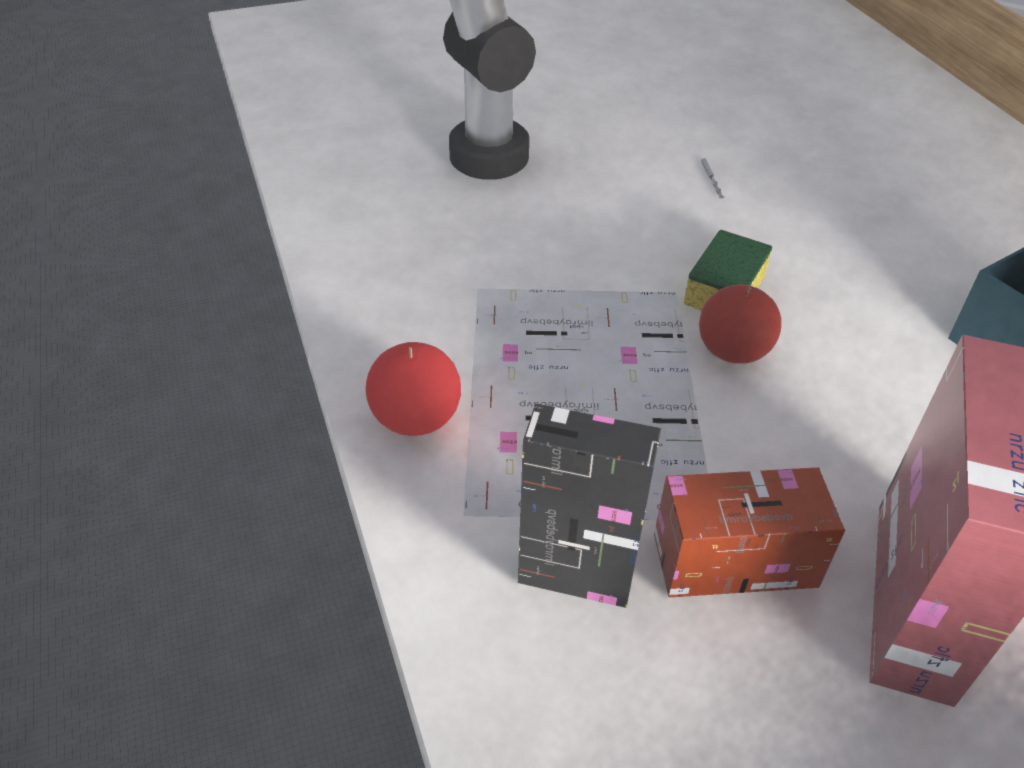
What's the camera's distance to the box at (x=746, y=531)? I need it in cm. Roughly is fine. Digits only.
67
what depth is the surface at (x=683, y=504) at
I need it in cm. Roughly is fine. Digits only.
69
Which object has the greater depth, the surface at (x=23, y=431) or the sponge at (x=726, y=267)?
surface at (x=23, y=431)
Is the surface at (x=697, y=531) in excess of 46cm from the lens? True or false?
true
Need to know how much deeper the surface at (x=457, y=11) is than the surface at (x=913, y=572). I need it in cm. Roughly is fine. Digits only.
38
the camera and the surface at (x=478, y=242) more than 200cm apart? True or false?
false
